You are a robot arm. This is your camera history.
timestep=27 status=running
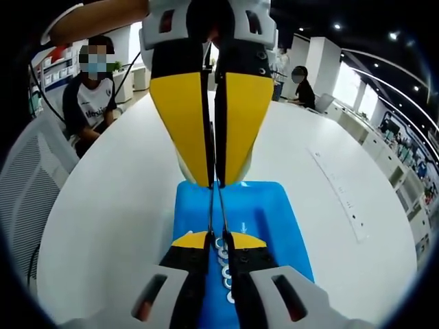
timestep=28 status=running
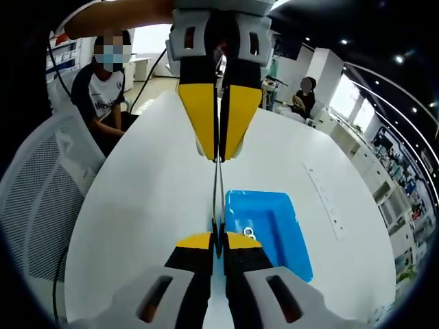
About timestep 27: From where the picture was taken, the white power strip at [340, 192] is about 0.243m away.
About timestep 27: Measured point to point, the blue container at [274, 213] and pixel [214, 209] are 0.077m apart.
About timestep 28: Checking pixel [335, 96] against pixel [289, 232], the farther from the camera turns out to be pixel [335, 96].
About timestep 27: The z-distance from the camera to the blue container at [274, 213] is 0.165m.
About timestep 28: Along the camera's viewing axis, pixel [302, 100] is 1.847m out.
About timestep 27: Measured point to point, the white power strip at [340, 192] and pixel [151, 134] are 0.460m apart.
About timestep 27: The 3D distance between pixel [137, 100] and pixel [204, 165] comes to 3.513m.
